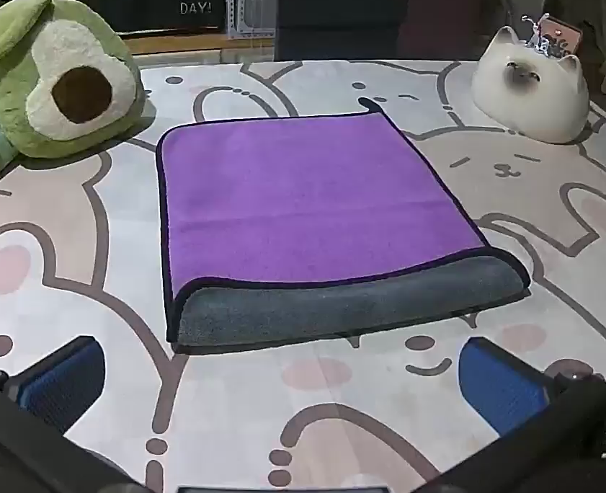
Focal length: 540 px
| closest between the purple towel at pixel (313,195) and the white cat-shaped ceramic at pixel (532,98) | The purple towel. |
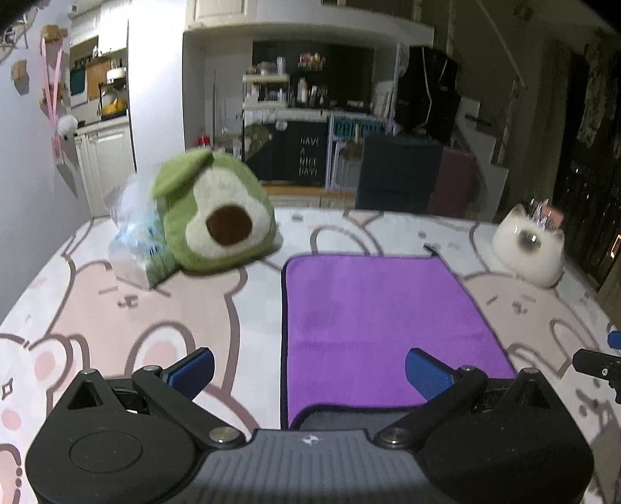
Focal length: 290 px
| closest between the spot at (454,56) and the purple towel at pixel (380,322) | The purple towel at pixel (380,322). |
